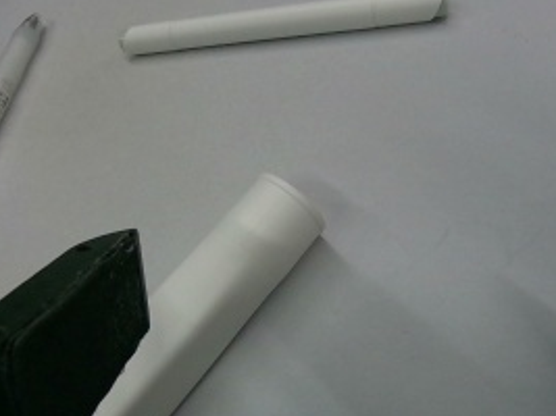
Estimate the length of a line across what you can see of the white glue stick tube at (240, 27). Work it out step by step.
Actual size ≈ 14.1 cm
Edges: (121, 42), (443, 2)
Size in the image = √((443 - 121)² + (42 - 2)²) = 324 px
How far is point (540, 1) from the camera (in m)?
0.174
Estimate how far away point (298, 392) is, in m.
0.116
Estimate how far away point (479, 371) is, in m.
0.109
